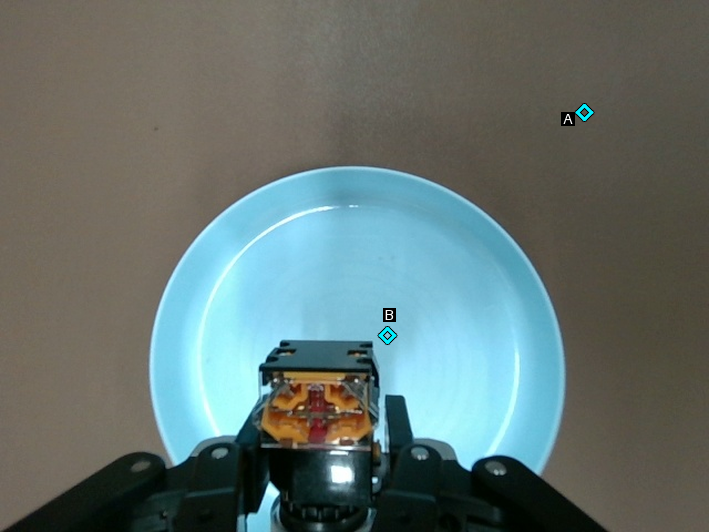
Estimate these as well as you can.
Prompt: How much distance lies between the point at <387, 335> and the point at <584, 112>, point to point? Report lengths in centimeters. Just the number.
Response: 14.0

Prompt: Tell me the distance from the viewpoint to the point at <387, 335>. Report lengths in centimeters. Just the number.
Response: 20.5

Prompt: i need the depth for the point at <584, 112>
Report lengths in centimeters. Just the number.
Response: 20.0

